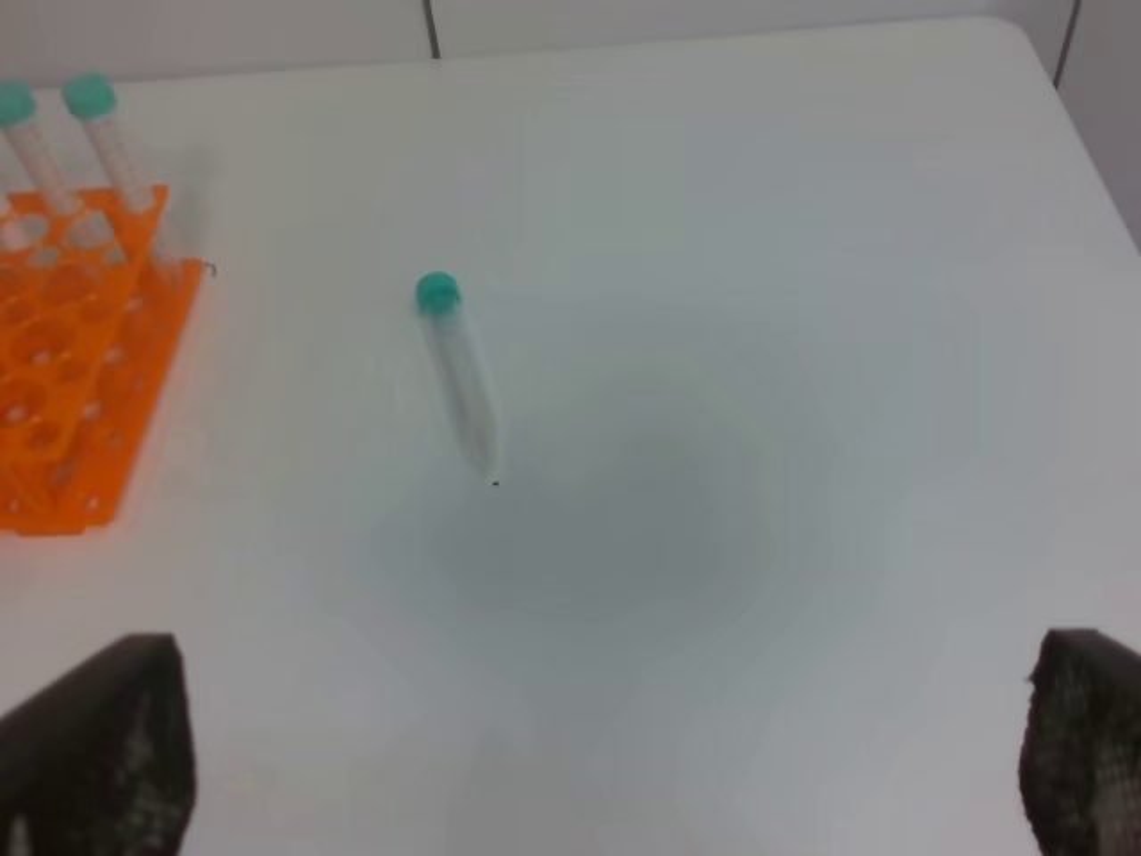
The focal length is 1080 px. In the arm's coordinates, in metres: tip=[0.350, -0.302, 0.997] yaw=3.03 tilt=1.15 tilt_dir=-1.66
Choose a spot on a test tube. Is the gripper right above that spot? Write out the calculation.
Test tube: pixel (437, 293)
Spot straight below the gripper: below the picture
Error right in the picture ~ -0.067 m
Error up in the picture ~ 0.344 m
Picture right, in the arm's axes = (cos(yaw), sin(yaw)) = (cos(3.03), sin(3.03)) = (-0.994, 0.111)
Picture up, in the arm's axes = (-sin(yaw), cos(yaw)) = (-0.111, -0.994)
Move = error right * picture right + error up * picture up = -0.067 * (-0.994, 0.111) + 0.344 * (-0.111, -0.994) = (0.028, -0.349) m
Target = tip + move = (0.350, -0.302) + (0.028, -0.349) = (0.378, -0.651) m
Distance to move = sqrt(0.028**2 + (-0.349)**2) = 0.350 m
Lined up (within 0.02 m)? 0.350 >= 0.02, so no
